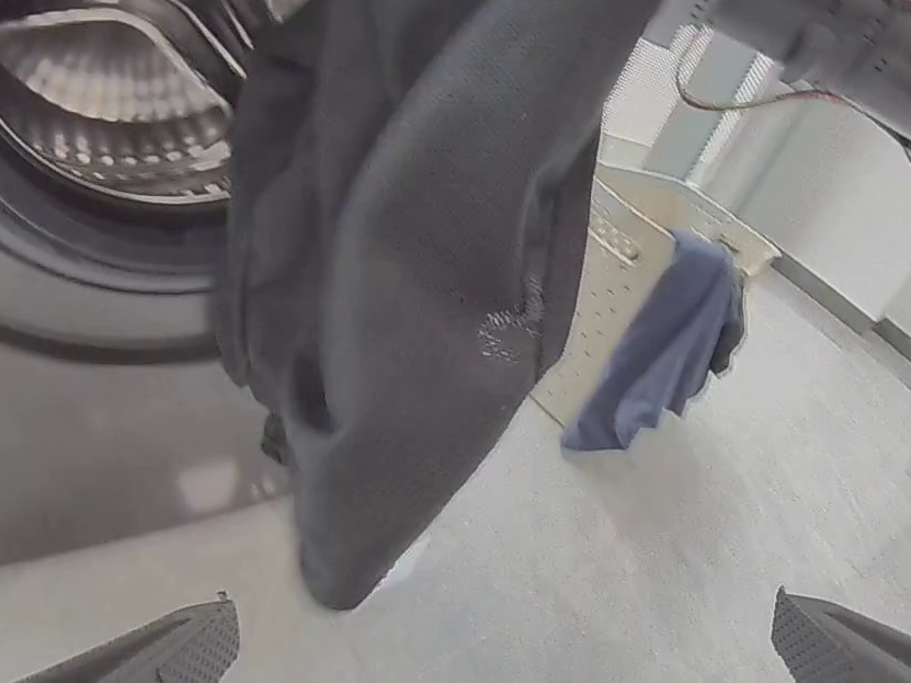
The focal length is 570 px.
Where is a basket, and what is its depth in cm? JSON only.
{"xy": [615, 283], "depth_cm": 76.4}
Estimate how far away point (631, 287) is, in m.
0.74
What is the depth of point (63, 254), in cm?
27.7
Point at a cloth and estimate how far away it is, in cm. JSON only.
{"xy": [673, 341], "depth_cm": 71.6}
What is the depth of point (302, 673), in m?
0.44
